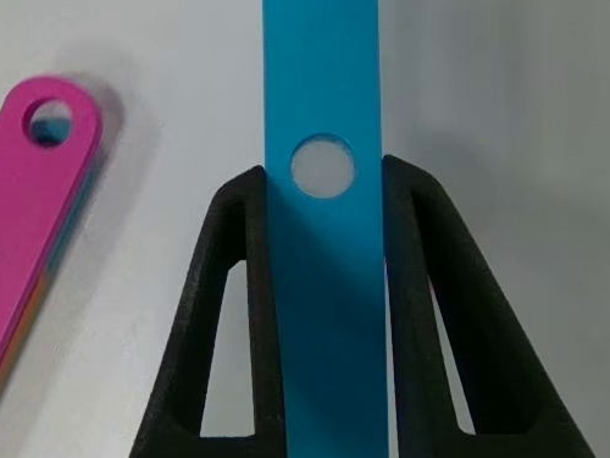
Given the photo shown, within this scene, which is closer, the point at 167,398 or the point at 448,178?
the point at 167,398

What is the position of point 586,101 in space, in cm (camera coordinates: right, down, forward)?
(5.3, -2.4, 15.4)

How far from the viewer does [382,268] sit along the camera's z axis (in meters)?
0.160

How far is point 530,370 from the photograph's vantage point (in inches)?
4.77

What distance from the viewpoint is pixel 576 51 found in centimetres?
15.4

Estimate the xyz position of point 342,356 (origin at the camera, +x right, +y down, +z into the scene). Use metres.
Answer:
(0.007, 0.025, 0.159)

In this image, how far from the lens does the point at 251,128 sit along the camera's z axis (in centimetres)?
15.6

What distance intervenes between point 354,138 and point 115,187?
0.161 feet

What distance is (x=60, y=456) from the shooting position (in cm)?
15.5

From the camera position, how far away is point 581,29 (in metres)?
0.155

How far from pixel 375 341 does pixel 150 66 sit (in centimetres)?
7.1

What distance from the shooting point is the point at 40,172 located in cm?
14.6

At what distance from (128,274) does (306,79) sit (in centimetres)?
5.3

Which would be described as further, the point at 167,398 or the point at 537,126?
the point at 537,126

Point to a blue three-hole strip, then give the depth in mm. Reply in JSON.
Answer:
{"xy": [322, 81], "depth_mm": 162}

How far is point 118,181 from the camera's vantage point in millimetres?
157

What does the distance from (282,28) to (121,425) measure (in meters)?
0.086

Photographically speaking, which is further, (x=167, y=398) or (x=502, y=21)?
(x=502, y=21)
